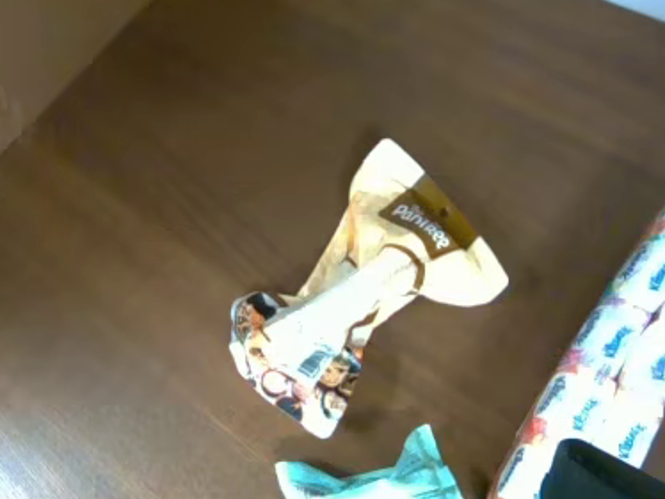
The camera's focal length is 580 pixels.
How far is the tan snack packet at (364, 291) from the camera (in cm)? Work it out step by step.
True size ~ 20.9 cm
Edge pixels: (260, 395), (452, 204)
Size in pixels = sqrt((452 - 260)**2 + (395 - 204)**2) = 271 px
Depth = focal length * true size / size in pixels = 580 * 20.9 / 271 = 44.7 cm
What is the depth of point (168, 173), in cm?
54.4
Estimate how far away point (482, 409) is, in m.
0.419
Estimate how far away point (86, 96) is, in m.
0.600
